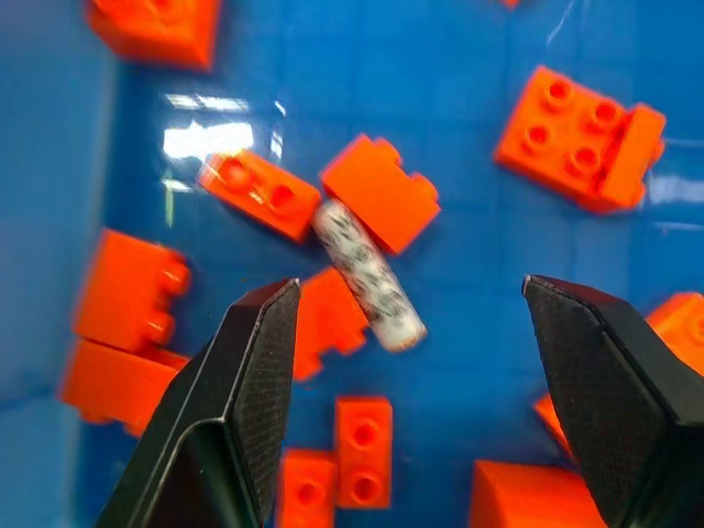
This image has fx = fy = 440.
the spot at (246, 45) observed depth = 14.5 cm
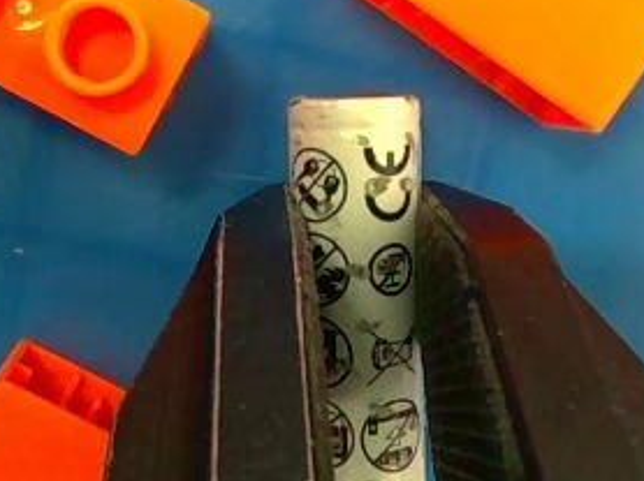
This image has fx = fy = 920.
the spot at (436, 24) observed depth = 10.0 cm
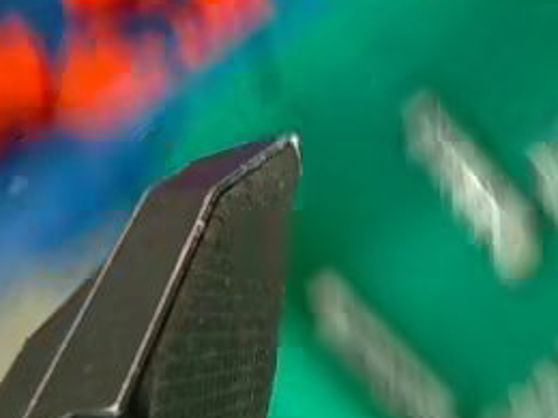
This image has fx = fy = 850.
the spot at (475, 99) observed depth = 22.7 cm
